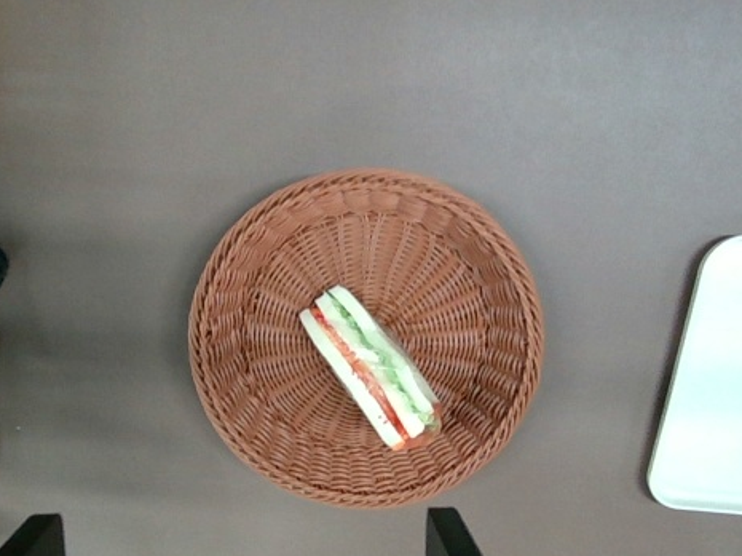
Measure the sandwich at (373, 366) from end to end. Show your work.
True size ≈ 14.9 cm
Opposite edges: (321, 294), (426, 441)
Apparent size = √((426 − 321)² + (441 − 294)²) = 181 px
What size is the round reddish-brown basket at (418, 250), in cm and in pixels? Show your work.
True size ≈ 28.9 cm
Opposite edges: (190, 338), (541, 338)
Apparent size = 541 − 190 = 351 px
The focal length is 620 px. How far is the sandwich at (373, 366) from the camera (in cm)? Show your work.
Distance = focal length × true size / apparent size = 620 × 14.9 / 181 = 51.0 cm
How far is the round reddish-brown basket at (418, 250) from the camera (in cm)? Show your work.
Distance = focal length × true size / apparent size = 620 × 28.9 / 351 = 51.0 cm
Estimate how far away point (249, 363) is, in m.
0.563
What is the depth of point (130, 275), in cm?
56.0
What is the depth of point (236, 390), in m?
0.552
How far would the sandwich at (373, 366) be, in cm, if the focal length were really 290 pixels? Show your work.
Distance = focal length × true size / apparent size = 290 × 14.9 / 181 = 23.9 cm
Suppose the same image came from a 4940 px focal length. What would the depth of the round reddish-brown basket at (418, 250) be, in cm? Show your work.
Distance = focal length × true size / apparent size = 4940 × 28.9 / 351 = 406.7 cm
